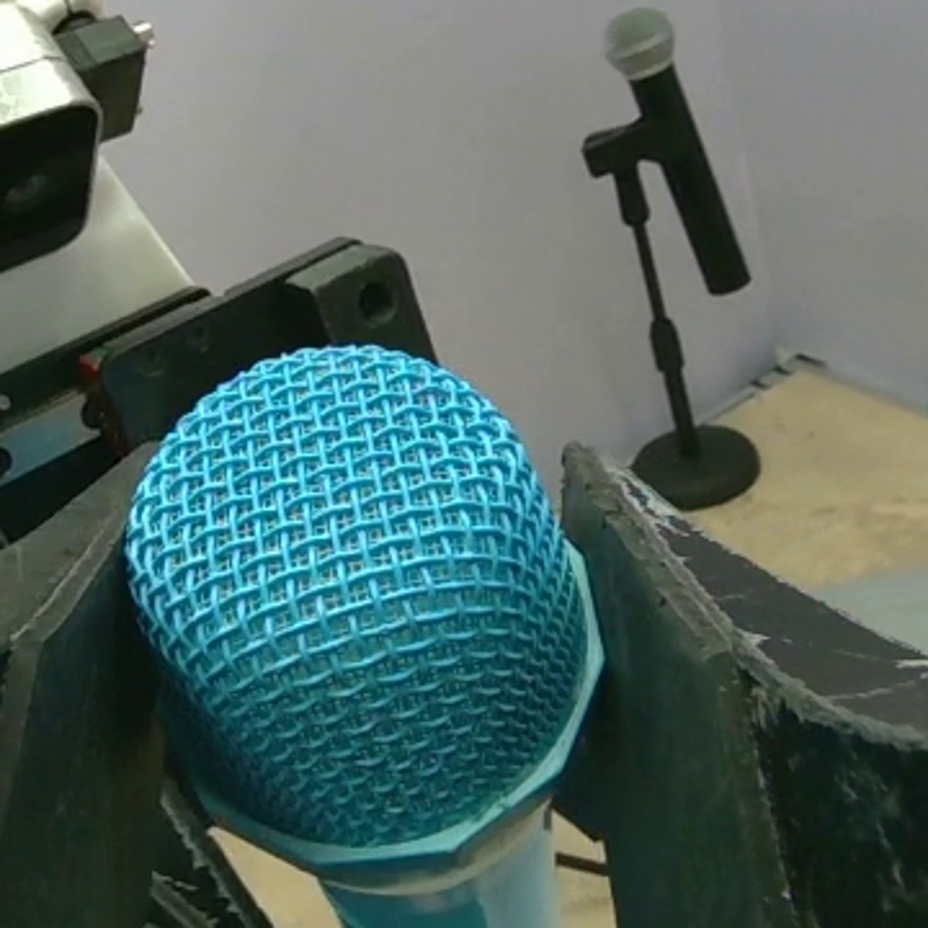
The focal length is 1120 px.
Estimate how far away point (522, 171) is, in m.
0.958
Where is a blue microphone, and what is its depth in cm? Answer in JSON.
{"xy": [357, 578], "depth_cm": 10.5}
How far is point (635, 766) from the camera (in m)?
0.102
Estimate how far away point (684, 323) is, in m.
1.081
